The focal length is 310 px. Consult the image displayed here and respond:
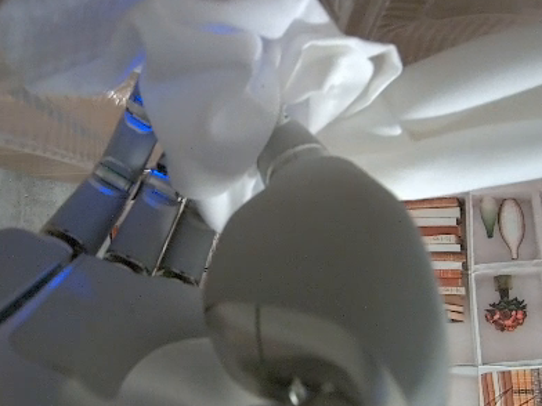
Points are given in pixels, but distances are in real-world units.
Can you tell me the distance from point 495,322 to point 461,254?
6.18 inches

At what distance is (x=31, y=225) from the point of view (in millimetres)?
533

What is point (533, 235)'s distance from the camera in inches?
30.52

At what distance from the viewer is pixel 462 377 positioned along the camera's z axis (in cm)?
73.0

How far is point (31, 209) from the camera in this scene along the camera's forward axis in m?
0.54

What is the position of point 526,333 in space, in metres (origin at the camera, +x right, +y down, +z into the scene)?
(0.550, 0.265, 0.760)

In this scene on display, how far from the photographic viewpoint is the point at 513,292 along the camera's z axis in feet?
2.49

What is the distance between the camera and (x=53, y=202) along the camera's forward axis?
24.01 inches

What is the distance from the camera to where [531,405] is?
2.472 ft

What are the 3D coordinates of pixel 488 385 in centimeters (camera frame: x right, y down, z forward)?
(46.2, 36.7, 73.8)

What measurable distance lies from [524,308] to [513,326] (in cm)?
4.5

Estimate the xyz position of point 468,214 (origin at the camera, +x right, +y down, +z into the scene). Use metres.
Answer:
(0.422, 0.024, 0.738)

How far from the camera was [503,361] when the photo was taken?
29.44 inches

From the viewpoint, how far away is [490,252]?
75.4cm
